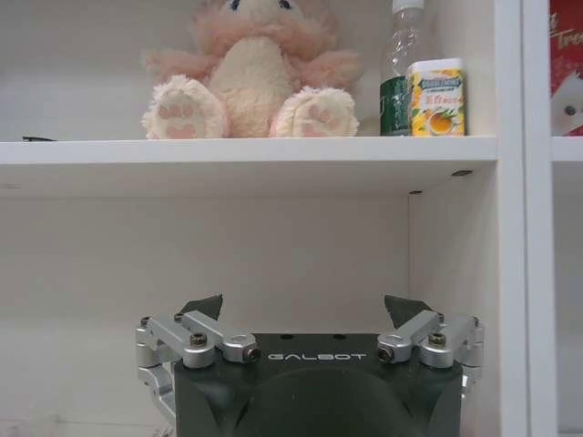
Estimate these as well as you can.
> Distance of point column 558, row 301 from the lens? (Unit: mm) Reply in plain English.
482 mm or so.
> From the camera, how far is point column 91, row 169? (Unit: mm) Reply in plain English.
Maybe 300 mm.
> Find the distance between point column 326, row 42 and the camera. (Unit: mm) Reply in plain English.
The camera is 442 mm from point column 326, row 42.
> Ranking point column 484, row 35 and point column 460, row 259 by distance from the camera, which comes out farther? Reply in plain English.
I think point column 460, row 259.
> Is point column 274, row 298 further away from the camera than point column 186, row 62? Yes or no?
Yes.
> What distance separates point column 326, row 42 from point column 460, row 259? (Unit: mm) Reply in plain English.
approx 305 mm
> Point column 186, row 62 from point column 274, row 298, distance? (Unit: mm) Reply in plain English.
Approximately 319 mm.
